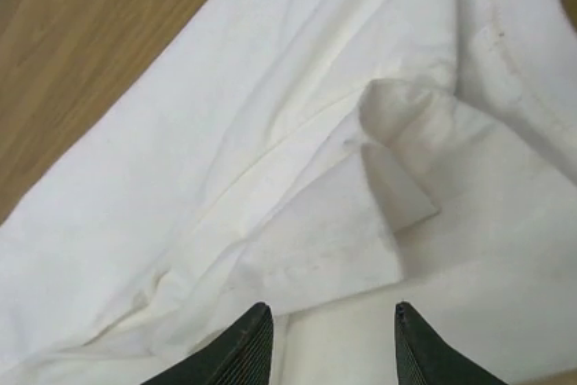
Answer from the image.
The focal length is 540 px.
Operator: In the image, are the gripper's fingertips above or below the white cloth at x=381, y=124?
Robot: Below.
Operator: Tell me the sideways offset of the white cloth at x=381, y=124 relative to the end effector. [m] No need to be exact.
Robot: Right 0.02 m.
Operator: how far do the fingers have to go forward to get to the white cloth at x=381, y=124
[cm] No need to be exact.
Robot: 9 cm.
